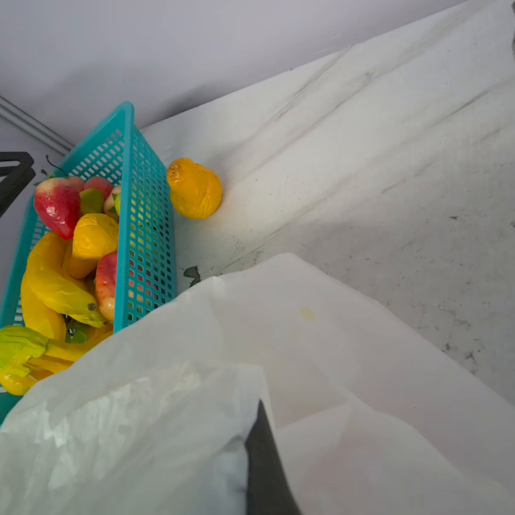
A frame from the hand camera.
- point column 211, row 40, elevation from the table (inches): 2.5
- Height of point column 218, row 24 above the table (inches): 3.0
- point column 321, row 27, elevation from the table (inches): 0.7
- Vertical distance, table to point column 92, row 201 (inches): 2.7
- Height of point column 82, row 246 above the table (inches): 3.4
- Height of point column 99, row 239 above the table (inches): 3.1
